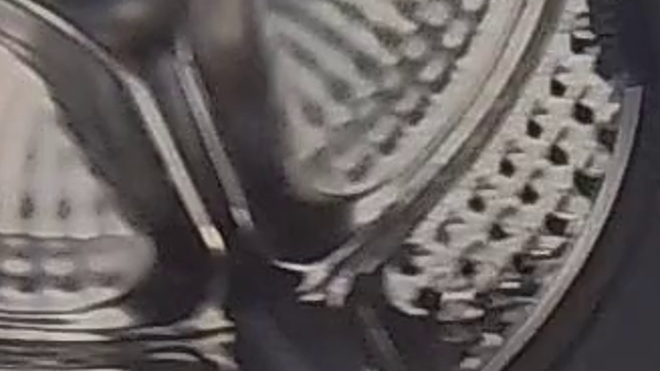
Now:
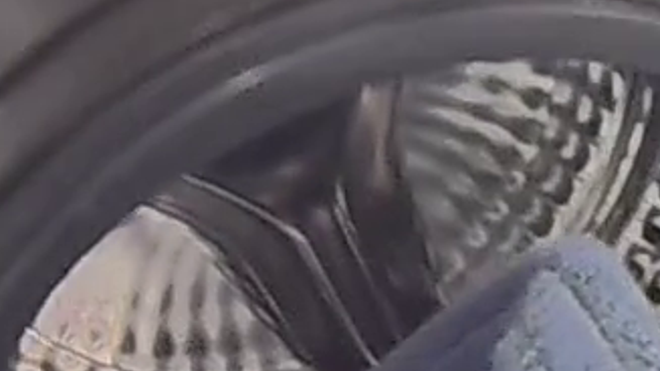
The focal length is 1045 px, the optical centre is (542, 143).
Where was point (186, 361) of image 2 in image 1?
[12, 223]
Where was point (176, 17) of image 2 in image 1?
out of view
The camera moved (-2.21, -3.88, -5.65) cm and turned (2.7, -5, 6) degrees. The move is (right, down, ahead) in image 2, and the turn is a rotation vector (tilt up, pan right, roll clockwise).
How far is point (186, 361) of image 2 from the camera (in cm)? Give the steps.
In image 1: (12, 223)
Lens distortion: too large to triangulate
Estimated depth ≈ 56.5 cm
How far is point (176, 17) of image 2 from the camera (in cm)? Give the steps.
In image 1: out of view, so can't triangulate
Estimated depth ≈ 20.3 cm
